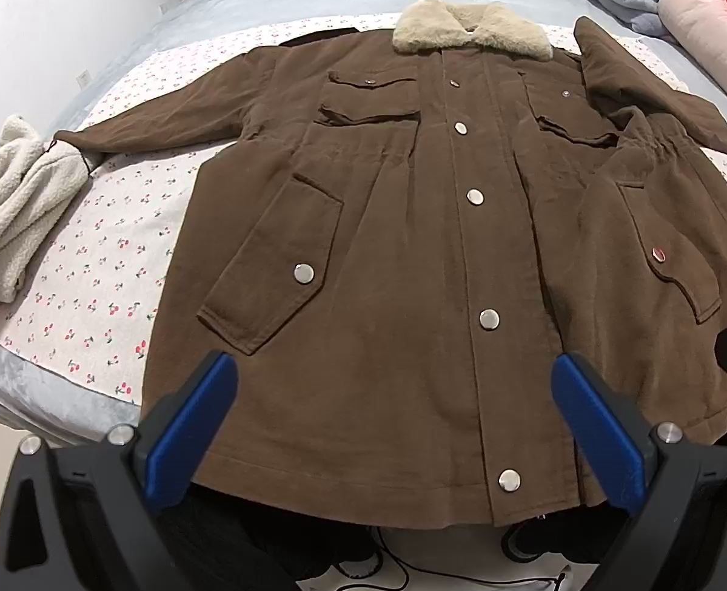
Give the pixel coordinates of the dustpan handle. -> I don't see the dustpan handle anywhere in the frame.
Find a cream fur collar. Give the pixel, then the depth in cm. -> (430, 31), 45.0 cm
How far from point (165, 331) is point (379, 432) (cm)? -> around 16.9 cm
